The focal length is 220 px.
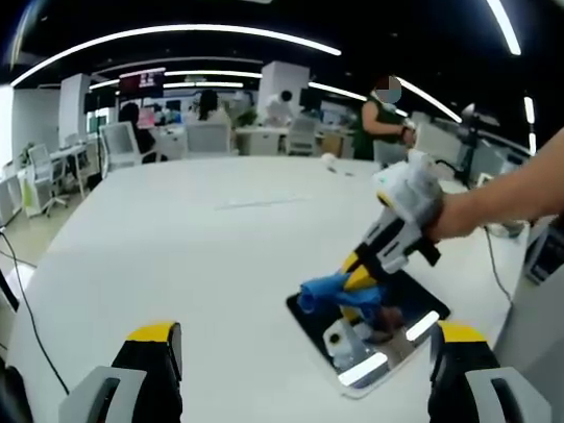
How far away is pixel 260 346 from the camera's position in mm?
214

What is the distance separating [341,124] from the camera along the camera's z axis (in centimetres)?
522.7

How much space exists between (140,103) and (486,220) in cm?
311.3

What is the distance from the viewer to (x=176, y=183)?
0.677m

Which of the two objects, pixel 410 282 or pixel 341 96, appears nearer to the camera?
pixel 410 282

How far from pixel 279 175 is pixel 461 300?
27.82 inches

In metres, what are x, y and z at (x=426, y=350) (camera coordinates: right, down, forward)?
(0.185, 0.178, 0.198)

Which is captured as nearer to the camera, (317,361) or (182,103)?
(317,361)

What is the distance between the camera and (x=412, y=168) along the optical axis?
20.6cm

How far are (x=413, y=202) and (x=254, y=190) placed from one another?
0.508m

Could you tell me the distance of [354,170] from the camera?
42.91 inches

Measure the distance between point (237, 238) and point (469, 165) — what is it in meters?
2.323

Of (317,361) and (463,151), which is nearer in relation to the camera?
(317,361)

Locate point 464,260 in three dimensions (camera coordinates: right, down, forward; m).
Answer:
(0.439, 0.112, 0.391)

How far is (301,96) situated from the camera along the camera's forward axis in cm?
377.6

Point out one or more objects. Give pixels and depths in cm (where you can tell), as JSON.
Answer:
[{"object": "white table", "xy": [204, 244], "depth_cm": 38.6}, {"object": "flat rectangular mirror", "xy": [371, 332]}]

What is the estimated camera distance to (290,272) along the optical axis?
1.111 feet

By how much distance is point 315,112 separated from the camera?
3.998 m
